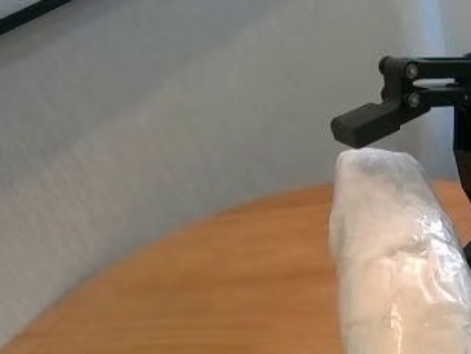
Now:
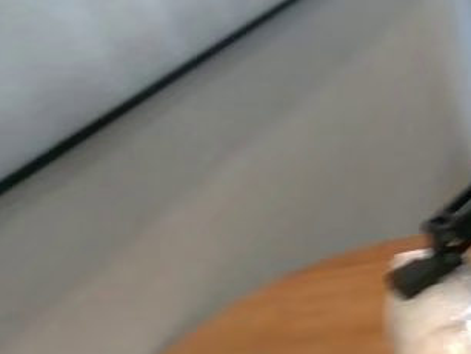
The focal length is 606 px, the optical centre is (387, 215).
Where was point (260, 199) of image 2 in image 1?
[194, 132]
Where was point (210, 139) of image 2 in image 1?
[139, 59]
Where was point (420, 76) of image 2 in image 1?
[374, 18]
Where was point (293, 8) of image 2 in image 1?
out of view
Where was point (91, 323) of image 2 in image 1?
out of view
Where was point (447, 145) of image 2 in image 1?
hidden
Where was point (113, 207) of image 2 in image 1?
[21, 124]
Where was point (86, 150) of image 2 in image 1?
out of view
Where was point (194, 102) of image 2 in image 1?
[122, 15]
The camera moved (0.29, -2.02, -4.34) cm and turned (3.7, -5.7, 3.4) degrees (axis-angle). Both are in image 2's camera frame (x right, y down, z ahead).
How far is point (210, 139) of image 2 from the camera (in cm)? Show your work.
Same point in image 1: (139, 59)
Lens distortion: small
Without the rotation = (139, 59) rotated by (-3.7, 5.7, -3.4) degrees = (202, 117)
Shift in y = 117 - 139 = -22 px
Pixels from centre = 117 - 215 = -98 px
Depth = (focal length * move down - pixels from centre * move ahead) / shift = (606 * (-2.02) - (-98) * (-4.34)) / (-22) = (-1224.12 - 425.32) / (-22) = -1649.44 / (-22) = 75.0 cm
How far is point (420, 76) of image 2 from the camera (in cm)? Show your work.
Same point in image 1: (374, 18)
Lens distortion: small
Without the rotation = (374, 18) rotated by (-3.7, 5.7, -3.4) degrees = (424, 59)
Shift in y = 59 - 76 = -17 px
Pixels from centre = 59 - 215 = -156 px
Depth = (focal length * move down - pixels from centre * move ahead) / shift = (606 * (-2.02) - (-156) * (-4.34)) / (-17) = (-1224.12 - 677.04) / (-17) = -1901.16 / (-17) = 111.8 cm
